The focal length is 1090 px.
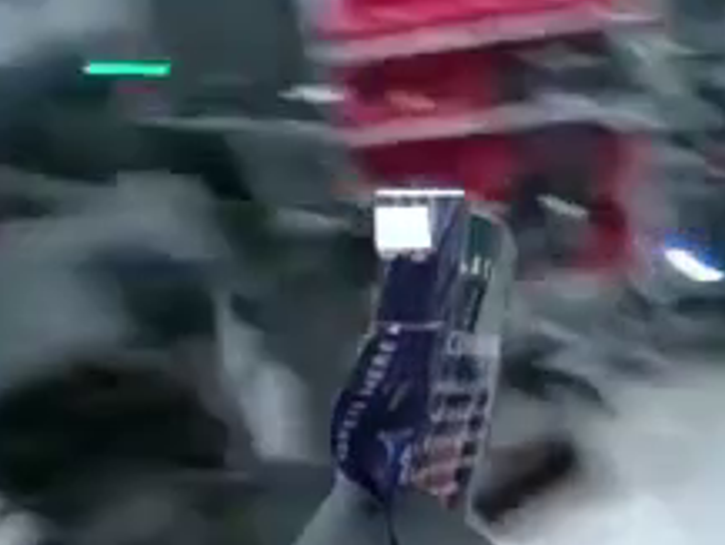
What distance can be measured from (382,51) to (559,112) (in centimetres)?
68.2

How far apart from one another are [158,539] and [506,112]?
3909mm

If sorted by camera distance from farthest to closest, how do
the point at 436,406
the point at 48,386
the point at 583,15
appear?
1. the point at 583,15
2. the point at 48,386
3. the point at 436,406

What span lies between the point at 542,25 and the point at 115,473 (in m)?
4.00

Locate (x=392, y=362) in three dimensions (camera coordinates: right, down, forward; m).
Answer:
(0.003, 0.009, 0.106)

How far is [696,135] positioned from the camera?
4071 millimetres

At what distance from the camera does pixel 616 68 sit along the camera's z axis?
407.4 centimetres

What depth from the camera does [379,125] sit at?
4.00 metres

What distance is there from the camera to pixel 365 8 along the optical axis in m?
4.02

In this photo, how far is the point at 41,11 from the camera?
261mm

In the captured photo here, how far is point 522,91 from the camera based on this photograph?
13.336ft

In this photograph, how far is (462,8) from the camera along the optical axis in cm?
404.5

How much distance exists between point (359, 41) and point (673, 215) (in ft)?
4.42

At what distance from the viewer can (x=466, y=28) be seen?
4.00 m

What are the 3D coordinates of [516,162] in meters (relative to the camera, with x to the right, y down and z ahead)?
(0.554, -0.397, 4.067)

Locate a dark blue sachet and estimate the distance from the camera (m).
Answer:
[419, 349], 0.106 m

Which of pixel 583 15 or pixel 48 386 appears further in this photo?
pixel 583 15
